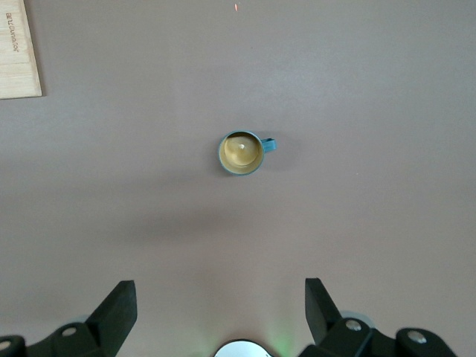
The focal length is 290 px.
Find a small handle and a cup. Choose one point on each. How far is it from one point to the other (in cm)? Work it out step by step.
Small handle: at (270, 145), depth ≈ 57.3 cm
Cup: at (242, 150), depth ≈ 59.5 cm
Difference in the image plane ≈ 5.7 cm
Depth difference = 59.5 - 57.3 = 2.2 cm
Distance = sqrt(difference in the image plane^2 + depth difference^2) = sqrt(5.7^2 + 2.2^2) = 6.1 cm
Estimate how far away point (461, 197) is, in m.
0.603
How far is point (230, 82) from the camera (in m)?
0.578
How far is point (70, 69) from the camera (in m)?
0.585
